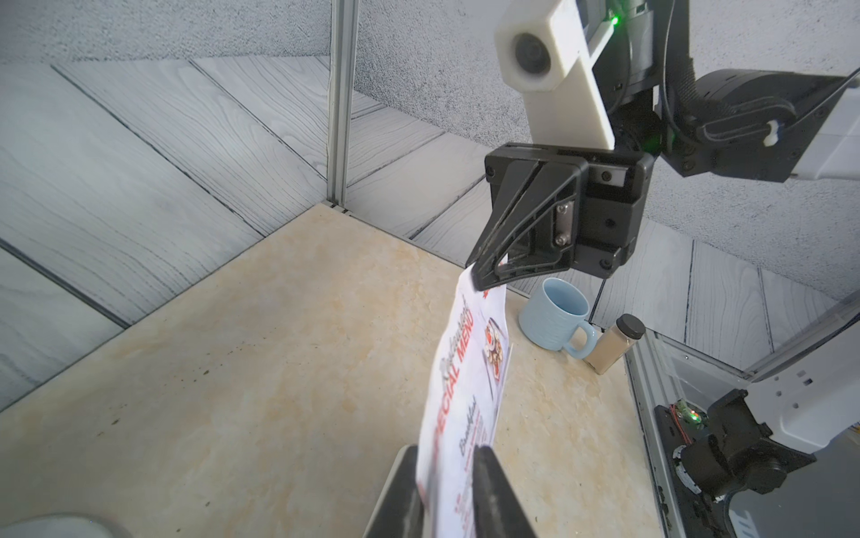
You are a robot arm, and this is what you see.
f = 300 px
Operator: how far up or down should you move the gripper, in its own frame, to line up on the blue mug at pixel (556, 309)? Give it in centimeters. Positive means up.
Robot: -17
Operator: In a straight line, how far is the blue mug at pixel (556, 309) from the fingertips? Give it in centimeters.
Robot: 44
